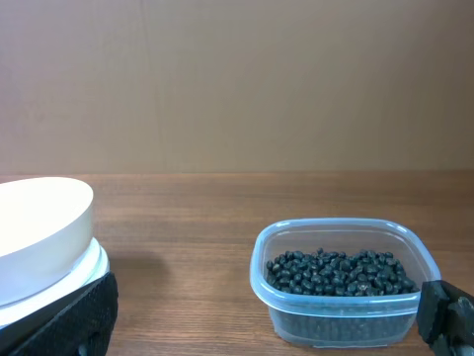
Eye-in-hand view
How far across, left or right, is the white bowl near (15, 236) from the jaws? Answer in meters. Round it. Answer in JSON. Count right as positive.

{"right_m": -0.30}

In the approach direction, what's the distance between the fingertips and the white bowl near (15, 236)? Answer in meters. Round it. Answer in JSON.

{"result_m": 0.24}

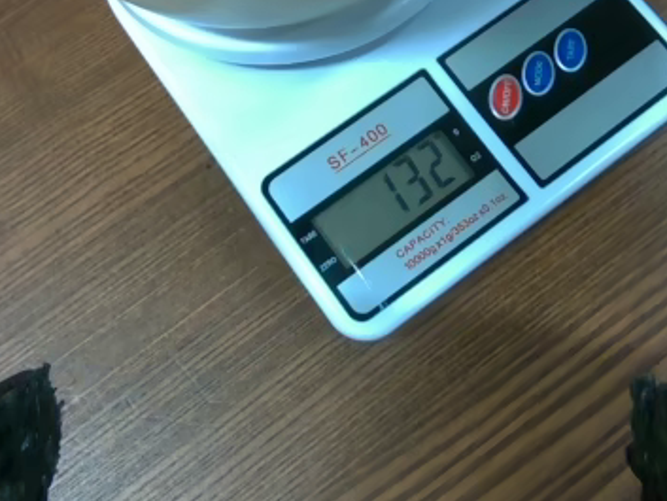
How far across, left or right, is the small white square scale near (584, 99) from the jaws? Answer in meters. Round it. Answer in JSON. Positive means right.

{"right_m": 0.08}

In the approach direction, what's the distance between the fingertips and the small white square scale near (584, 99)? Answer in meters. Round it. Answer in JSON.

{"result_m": 0.13}

